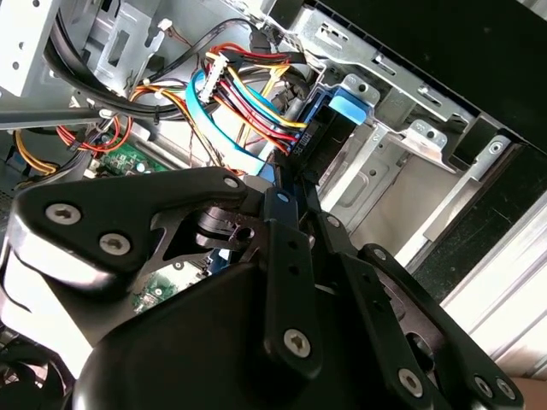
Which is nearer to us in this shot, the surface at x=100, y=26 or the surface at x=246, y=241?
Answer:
The surface at x=246, y=241.
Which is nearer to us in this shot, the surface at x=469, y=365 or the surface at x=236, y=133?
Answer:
The surface at x=469, y=365.
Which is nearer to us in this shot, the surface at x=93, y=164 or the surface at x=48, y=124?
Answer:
The surface at x=48, y=124.
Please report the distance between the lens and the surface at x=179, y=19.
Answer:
297 millimeters.
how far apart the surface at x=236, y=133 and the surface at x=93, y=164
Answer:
146 millimeters.
